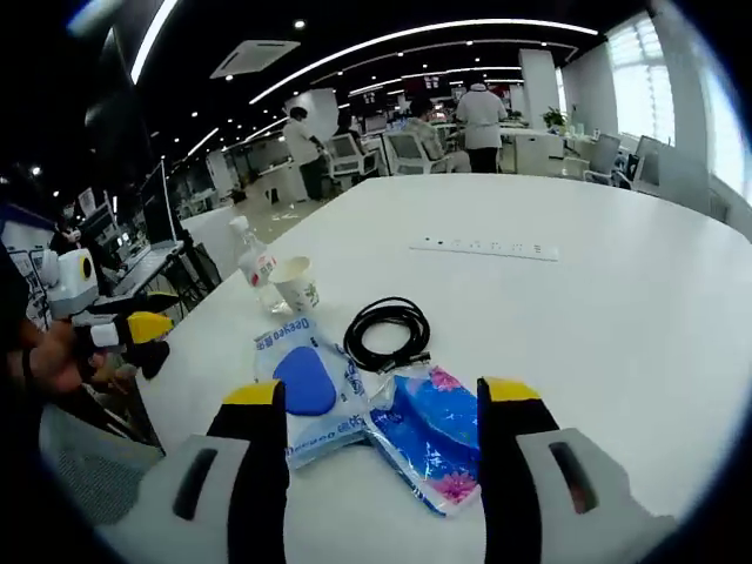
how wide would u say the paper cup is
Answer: 5.5 centimetres
